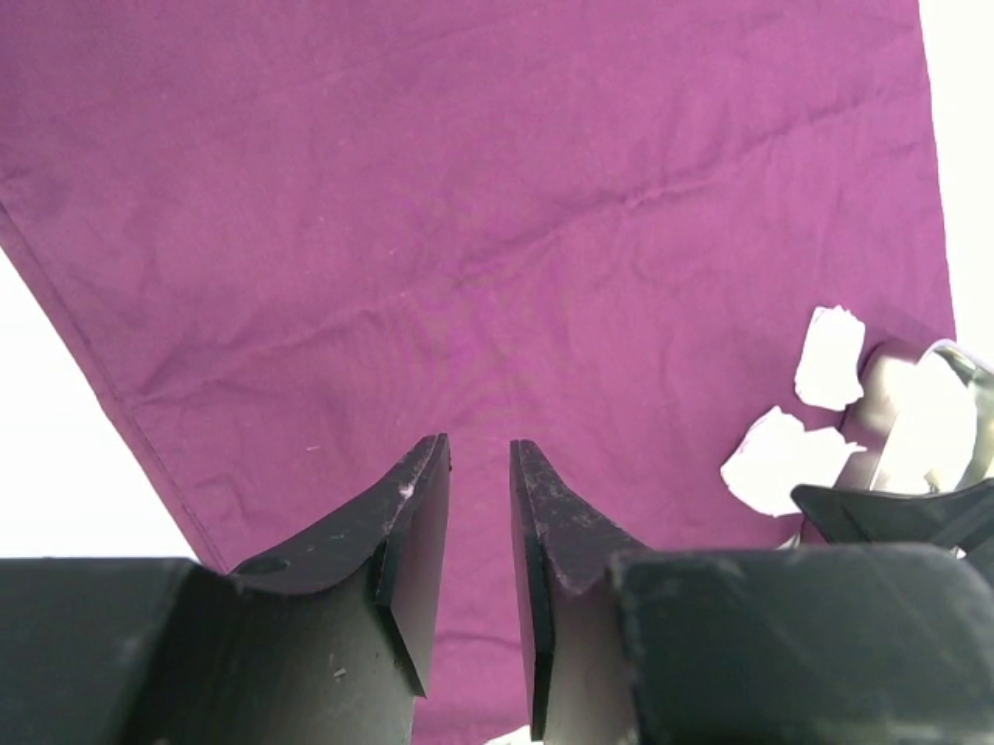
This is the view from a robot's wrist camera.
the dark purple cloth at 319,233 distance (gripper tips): 8.3 inches
